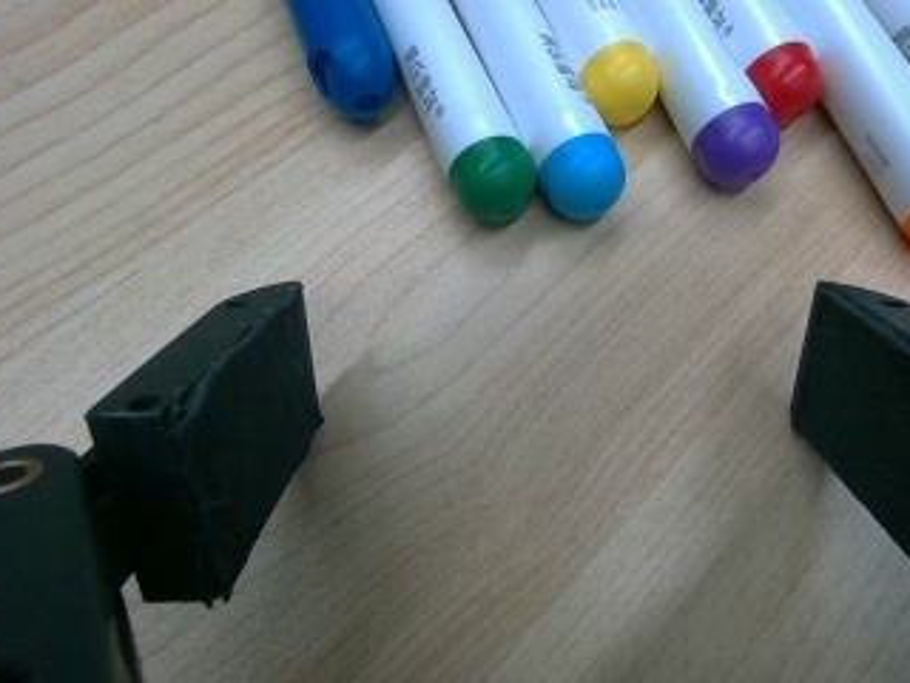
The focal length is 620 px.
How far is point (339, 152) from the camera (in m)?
0.123
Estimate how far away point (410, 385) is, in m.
0.103
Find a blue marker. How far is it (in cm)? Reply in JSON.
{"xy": [339, 29], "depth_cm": 11.6}
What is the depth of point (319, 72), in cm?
11.8
